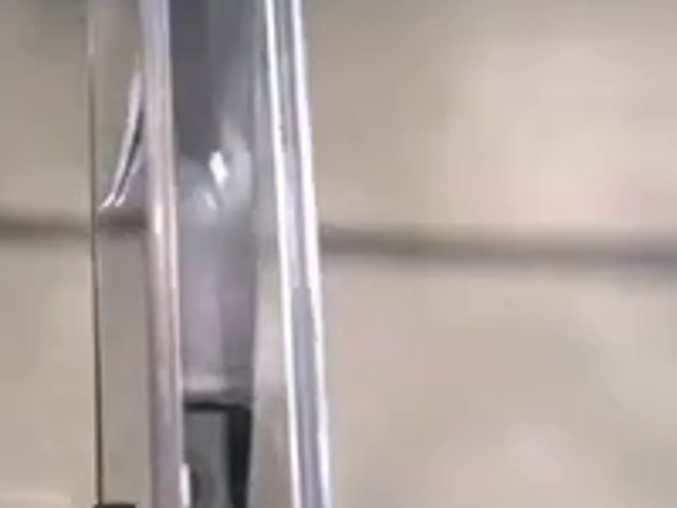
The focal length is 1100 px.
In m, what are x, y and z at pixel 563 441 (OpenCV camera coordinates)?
(0.327, 0.289, 1.772)

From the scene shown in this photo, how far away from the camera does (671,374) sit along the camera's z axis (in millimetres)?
1895

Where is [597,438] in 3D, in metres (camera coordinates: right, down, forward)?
(0.376, 0.284, 1.780)

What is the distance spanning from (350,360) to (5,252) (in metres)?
0.743

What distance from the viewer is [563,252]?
2.126m

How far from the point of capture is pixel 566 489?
5.581ft

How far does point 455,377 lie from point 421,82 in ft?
3.000

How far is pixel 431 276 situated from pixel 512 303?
0.149 metres

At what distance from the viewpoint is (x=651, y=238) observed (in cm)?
216.1

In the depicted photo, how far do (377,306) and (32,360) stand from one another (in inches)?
24.37

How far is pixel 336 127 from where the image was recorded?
2459 millimetres

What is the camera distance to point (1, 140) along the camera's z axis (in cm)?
244.5

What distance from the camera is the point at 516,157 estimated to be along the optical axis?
2362 millimetres

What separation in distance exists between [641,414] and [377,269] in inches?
20.42

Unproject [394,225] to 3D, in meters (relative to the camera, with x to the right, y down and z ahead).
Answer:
(0.092, -0.051, 2.185)

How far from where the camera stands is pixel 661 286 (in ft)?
6.769

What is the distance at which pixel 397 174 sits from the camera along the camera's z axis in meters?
2.313
